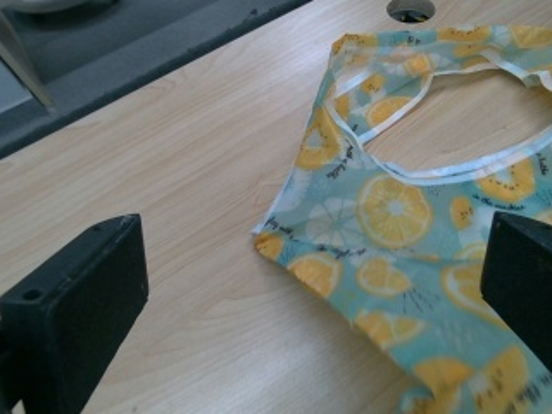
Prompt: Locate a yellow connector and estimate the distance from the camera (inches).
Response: I can't see the yellow connector here.

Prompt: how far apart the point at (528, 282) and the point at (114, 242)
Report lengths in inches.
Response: 3.5 in

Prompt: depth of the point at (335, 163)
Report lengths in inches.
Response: 10.0 in

